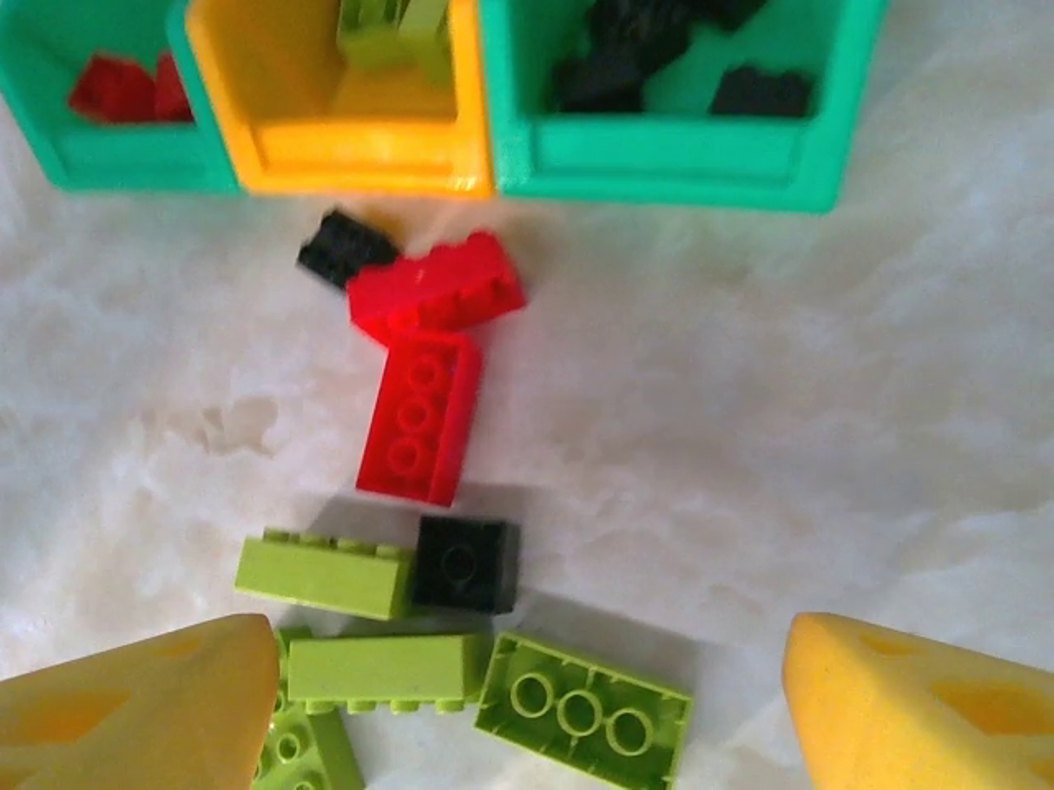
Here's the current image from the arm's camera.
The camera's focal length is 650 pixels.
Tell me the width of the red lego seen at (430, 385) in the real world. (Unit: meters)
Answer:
Somewhere near 0.037 meters.
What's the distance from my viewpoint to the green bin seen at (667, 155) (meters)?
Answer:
The camera is 0.222 meters from the green bin seen at (667, 155).
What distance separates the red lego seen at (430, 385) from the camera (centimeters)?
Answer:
I'd say 24.3 centimeters.
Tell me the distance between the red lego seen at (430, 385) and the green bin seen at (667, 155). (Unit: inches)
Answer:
Around 4.6 inches, point to point.
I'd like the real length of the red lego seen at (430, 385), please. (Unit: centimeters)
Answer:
6.3 centimeters.
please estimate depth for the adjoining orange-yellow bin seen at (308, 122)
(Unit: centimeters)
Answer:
It's 26.1 centimeters away.
